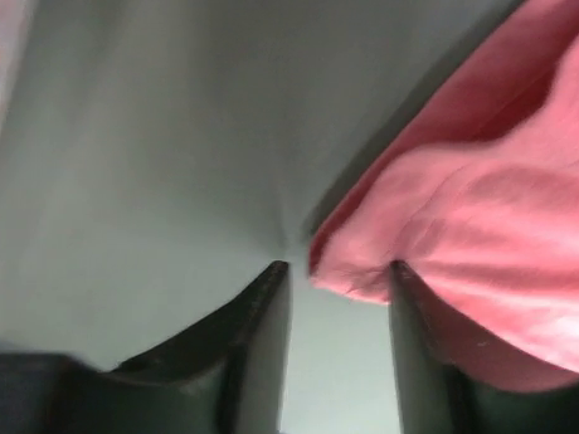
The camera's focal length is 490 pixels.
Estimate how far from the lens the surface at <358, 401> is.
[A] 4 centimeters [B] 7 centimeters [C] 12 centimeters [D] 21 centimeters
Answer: D
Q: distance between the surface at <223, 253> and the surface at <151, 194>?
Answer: 3 centimeters
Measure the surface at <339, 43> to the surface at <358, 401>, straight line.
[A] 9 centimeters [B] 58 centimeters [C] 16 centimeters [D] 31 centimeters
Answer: C
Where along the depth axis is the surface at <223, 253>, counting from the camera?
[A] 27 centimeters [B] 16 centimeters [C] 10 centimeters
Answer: B
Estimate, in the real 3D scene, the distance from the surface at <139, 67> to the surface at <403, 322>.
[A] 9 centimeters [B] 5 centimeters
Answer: A
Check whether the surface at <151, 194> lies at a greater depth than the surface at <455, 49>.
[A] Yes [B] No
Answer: A
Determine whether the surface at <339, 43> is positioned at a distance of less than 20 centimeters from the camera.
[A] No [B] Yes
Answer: B
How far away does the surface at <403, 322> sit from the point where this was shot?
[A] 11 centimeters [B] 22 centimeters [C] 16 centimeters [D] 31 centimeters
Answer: A
